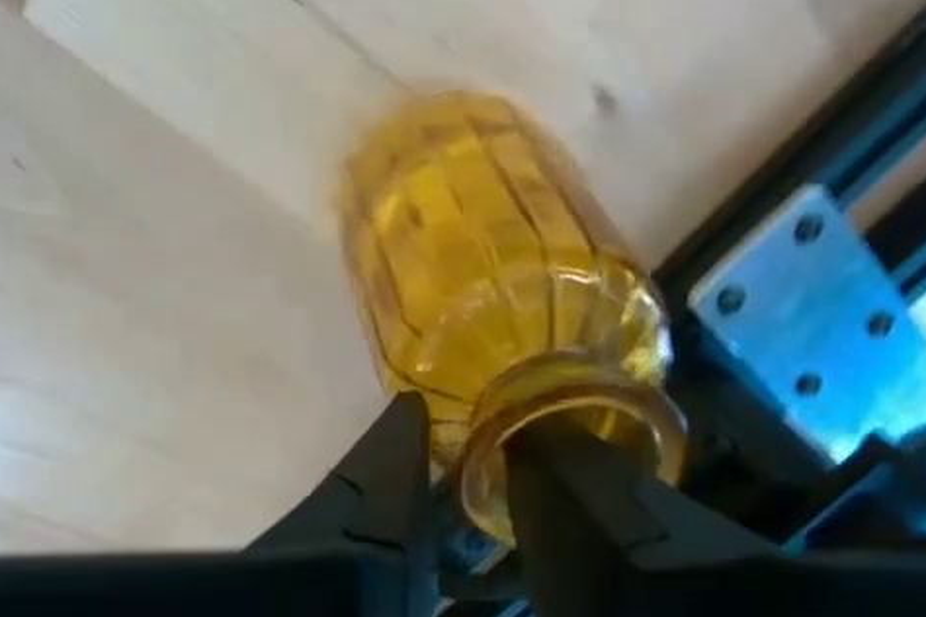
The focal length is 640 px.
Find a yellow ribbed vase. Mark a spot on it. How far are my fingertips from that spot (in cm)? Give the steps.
Where the fingertips would meet: pixel (460, 427), depth ≈ 10.9 cm
Yellow ribbed vase: pixel (489, 307), depth ≈ 10.7 cm
Forward = object depth − fingertip depth = 10.7 − 10.9 = -0.2 cm
Right of the fingertips ≈ 0.5 cm
Down from the fingertips ≈ -2.1 cm
Straight-line distance = √(forward² + right² + down²) = √((-0.2)² + 0.5² + (-2.1)²) = 2.2 cm
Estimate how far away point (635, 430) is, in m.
0.091
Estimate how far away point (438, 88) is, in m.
0.172
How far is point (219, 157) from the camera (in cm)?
17.1
